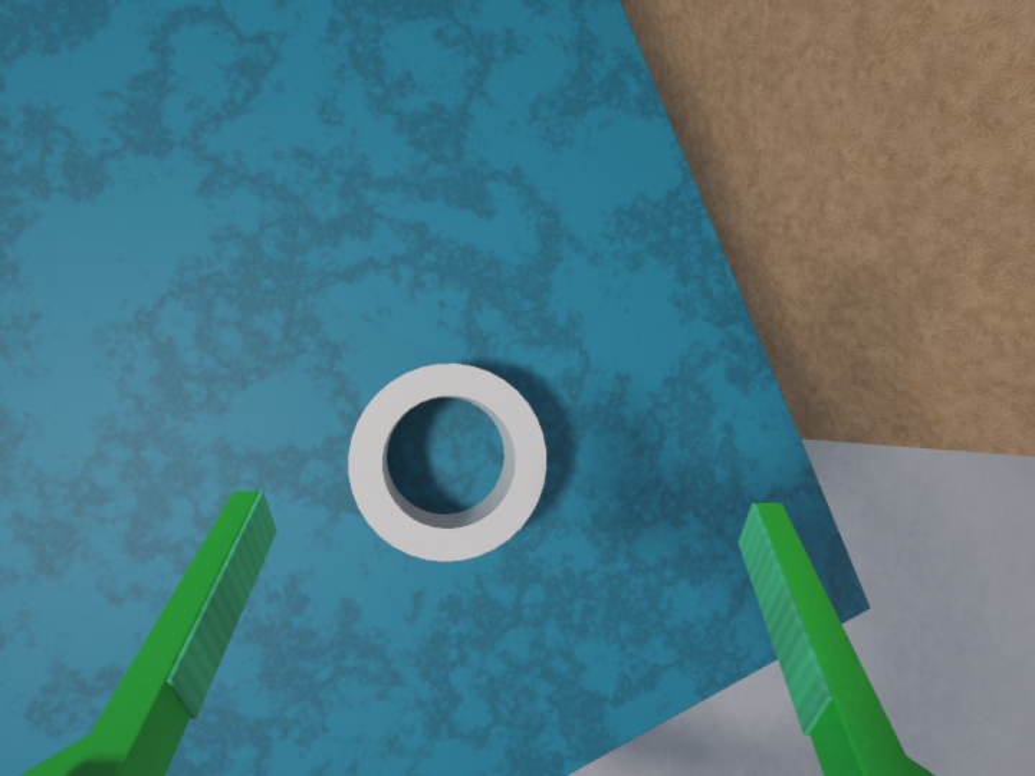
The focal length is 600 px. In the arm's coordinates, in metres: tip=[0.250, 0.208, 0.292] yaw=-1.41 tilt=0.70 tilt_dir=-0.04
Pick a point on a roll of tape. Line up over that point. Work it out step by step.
Roll of tape: pixel (475, 520)
Spot straight below the gripper: (450, 446)
Gap right in the image: about 0.013 m
Gap up in the image: about -0.040 m
Image right, in the arm's axes = (cos(yaw), sin(yaw)) = (cos(-1.41), sin(-1.41)) = (0.160, -0.987)
Image up, in the arm's axes = (-sin(yaw), cos(yaw)) = (0.987, 0.160)
Move = gap right * image right + gap up * image up = 0.013 * (0.160, -0.987) + (-0.040) * (0.987, 0.160) = (-0.037, -0.019) m
New position = tip + move = (0.250, 0.208) + (-0.037, -0.019) = (0.213, 0.189) m
Length of the move = sqrt((-0.037)^2 + (-0.019)^2) = 0.042 m
Lined up already (within 0.02 m)? 0.042 >= 0.02, so no
